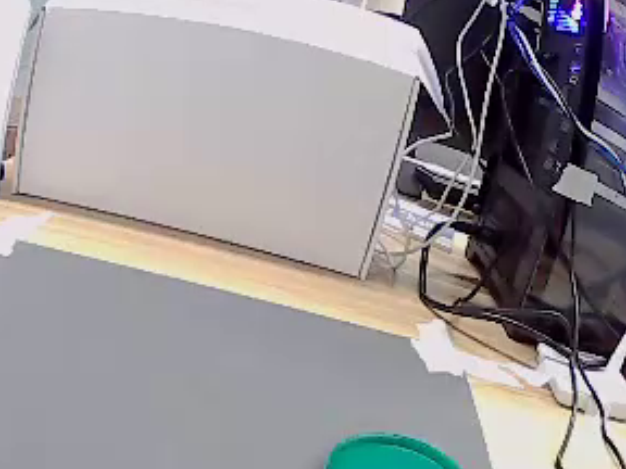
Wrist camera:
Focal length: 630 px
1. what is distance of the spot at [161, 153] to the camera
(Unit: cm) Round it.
52cm.
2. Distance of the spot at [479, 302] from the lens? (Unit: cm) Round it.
58cm.
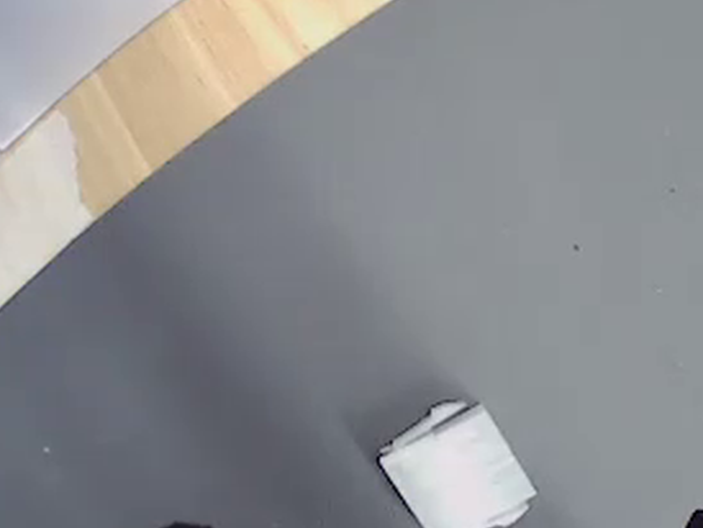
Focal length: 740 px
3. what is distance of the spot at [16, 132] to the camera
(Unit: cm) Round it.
16cm.
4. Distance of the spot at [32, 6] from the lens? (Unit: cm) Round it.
12cm.
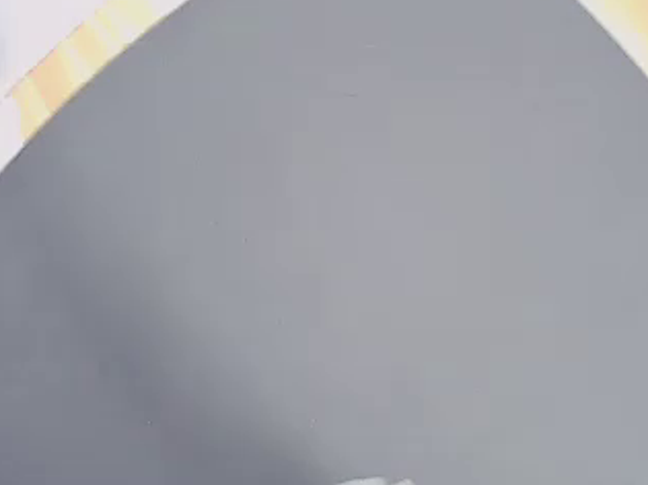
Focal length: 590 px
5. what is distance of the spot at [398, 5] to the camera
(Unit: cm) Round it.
23cm.
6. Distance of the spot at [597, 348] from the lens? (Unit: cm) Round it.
21cm.
